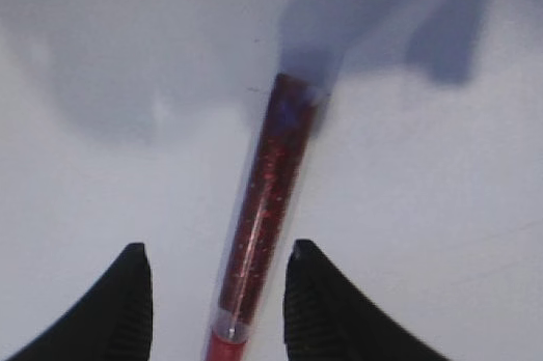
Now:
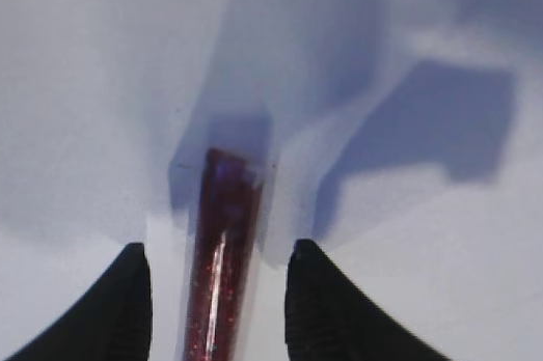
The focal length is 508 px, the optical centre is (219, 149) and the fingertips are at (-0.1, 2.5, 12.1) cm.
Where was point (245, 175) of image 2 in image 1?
[306, 95]
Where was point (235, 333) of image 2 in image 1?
[271, 255]
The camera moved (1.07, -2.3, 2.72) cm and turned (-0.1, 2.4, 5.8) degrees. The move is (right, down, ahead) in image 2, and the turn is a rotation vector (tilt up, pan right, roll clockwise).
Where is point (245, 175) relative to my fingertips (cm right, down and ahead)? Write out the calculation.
In image 1: (306, 95)
Lens distortion: small
Without the rotation = (306, 95) rotated by (0.1, -2.4, -5.8) degrees = (278, 87)
Parallax in y = 87 - 175 = -88 px
Pixels from centre = 87 - 149 = -62 px
Depth = (focal length * move down - pixels from centre * move ahead) / parallax = (508 * (-2.3) - (-62) * 2.72) / (-88) = (-1168.4 - (-168.64)) / (-88) = -999.76 / (-88) = 11.4 cm
Right of the camera = (x - centre x) * depth / focal length = (245 - 219) * 11.4 / 508 = 0.6 cm
Down from the camera = (y - centre y) * depth / focal length = (175 - 149) * 11.4 / 508 = 0.6 cm
Offset = (right, down, depth) - fingertips = (0.6, 0.6, 11.4) - (-0.1, 2.5, 12.1) = (0.7, -1.9, -0.7) cm
If I closed now, would that point be between the fingertips? no
